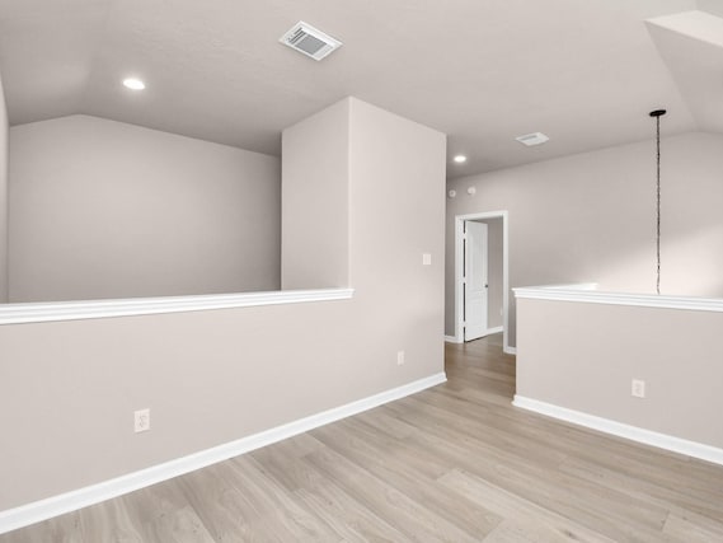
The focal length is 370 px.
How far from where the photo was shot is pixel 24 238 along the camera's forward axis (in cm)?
325

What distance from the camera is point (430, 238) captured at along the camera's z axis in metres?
3.86

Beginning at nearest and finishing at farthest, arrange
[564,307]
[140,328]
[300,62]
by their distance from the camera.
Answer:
[140,328]
[300,62]
[564,307]

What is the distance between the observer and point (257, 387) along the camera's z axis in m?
2.64

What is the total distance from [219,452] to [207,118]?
115 inches

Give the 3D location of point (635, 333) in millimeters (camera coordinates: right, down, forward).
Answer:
(2024, 459, 2694)

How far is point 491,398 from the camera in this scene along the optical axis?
352 centimetres

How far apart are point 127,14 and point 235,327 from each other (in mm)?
1914

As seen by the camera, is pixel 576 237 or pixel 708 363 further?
pixel 576 237

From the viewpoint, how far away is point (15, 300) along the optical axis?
323cm

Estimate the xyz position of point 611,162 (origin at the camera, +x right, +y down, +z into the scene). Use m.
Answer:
(2.97, -1.30, 4.34)

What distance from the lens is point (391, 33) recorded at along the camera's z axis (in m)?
2.23

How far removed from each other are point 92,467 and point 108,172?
279 centimetres

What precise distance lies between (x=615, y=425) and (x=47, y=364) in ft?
12.1

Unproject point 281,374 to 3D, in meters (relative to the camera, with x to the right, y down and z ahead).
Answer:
(-0.60, 0.77, 2.77)

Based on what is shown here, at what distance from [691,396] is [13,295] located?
5.33 m

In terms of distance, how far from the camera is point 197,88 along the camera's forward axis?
9.63ft

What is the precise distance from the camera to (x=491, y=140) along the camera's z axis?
163 inches

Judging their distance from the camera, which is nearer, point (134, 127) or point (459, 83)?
point (459, 83)

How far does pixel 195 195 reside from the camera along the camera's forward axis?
13.8 ft

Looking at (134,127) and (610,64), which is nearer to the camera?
(610,64)

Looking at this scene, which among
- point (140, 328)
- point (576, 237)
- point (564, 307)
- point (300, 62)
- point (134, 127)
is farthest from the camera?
point (576, 237)

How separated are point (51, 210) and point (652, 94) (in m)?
5.23
